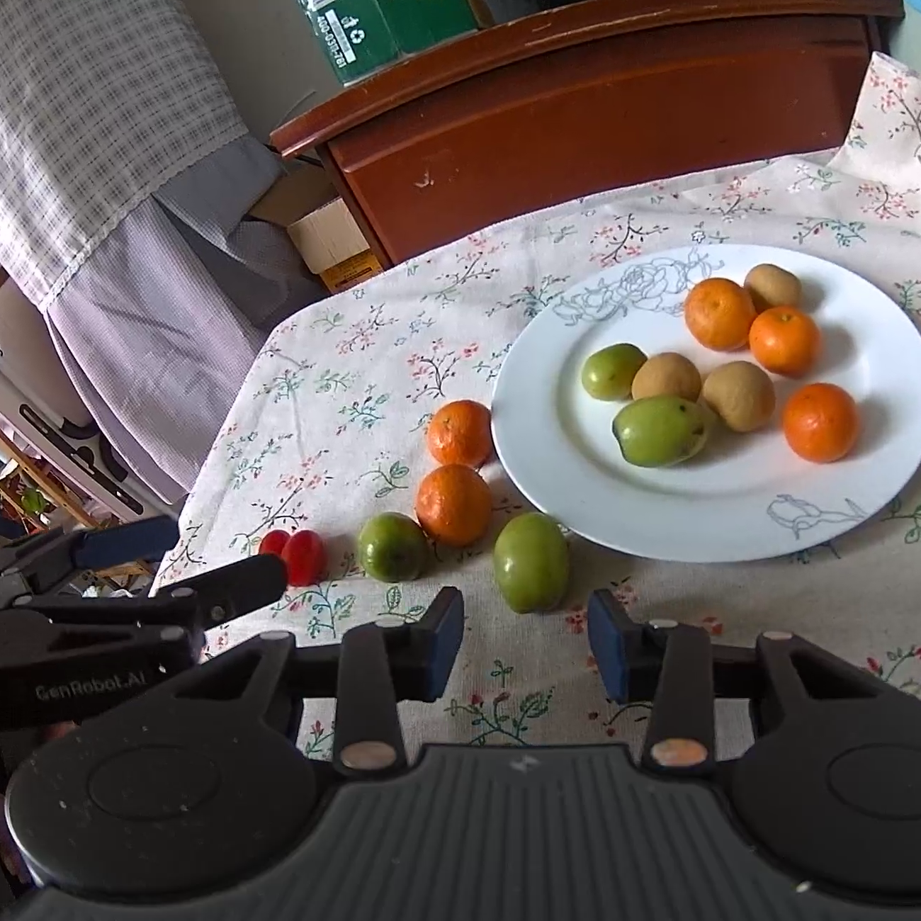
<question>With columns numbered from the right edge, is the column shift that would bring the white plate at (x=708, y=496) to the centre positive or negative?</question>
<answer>Positive.</answer>
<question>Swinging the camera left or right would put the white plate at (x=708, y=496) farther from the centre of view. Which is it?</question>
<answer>Left.</answer>
